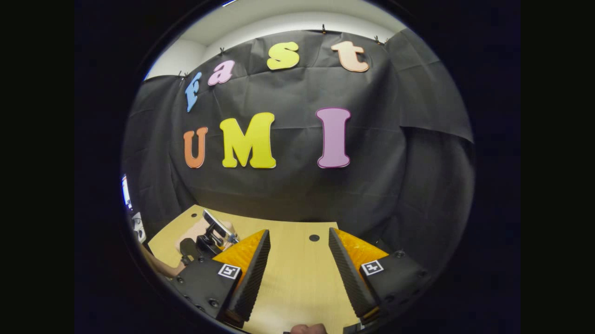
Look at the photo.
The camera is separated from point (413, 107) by 21.6 in.
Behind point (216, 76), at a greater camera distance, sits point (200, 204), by 13.1 in.
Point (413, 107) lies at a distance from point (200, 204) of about 62.3 in.
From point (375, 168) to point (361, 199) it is 8.3 in.
